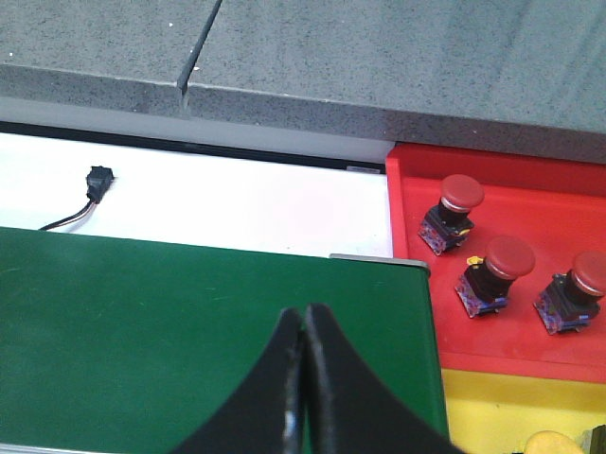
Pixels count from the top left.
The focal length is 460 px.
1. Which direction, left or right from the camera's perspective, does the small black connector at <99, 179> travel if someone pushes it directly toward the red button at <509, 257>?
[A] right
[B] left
[A] right
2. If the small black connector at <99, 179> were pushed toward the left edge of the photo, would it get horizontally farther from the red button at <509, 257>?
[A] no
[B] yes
[B] yes
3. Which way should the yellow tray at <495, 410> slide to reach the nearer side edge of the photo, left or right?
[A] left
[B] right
[B] right
